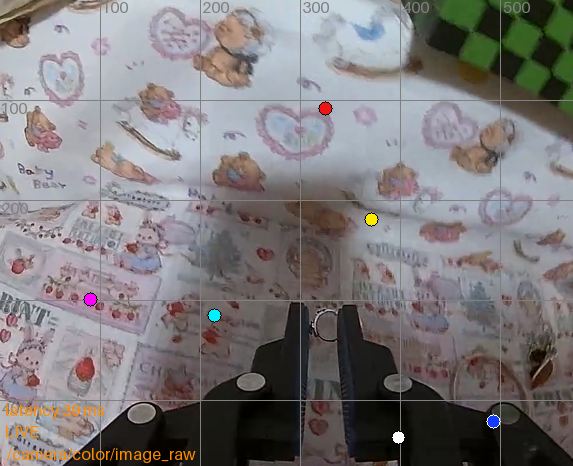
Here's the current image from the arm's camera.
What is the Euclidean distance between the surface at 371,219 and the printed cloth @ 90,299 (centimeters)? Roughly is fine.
Approximately 17 cm
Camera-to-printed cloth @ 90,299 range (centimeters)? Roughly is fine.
Approximately 17 cm
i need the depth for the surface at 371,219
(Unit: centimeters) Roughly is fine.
Approximately 21 cm
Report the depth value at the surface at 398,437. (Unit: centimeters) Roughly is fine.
Approximately 7 cm
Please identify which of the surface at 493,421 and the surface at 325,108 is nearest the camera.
The surface at 493,421
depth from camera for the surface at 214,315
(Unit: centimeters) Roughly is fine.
Approximately 18 cm
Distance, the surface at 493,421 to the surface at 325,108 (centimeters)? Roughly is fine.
Approximately 14 cm
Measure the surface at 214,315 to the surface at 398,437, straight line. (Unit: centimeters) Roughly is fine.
Approximately 12 cm
